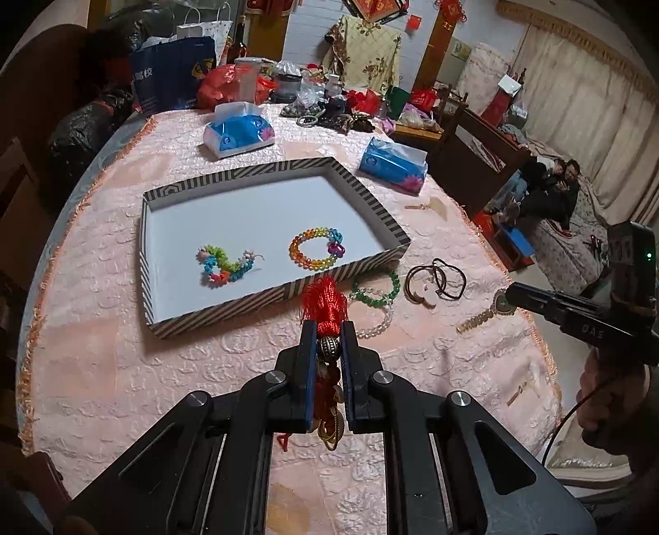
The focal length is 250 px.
Q: distance between the red tassel charm near 324,303 and the striped tray near 361,266? Answer: 7.2in.
What is the distance between the camera and the surface at 370,164? Answer: 18.2in.
camera to the striped tray near 361,266 distance pls Answer: 11.9in.
Is the red tassel charm near 324,303 nearer to the camera than the table near 124,350, or the other way round? Answer: The red tassel charm.
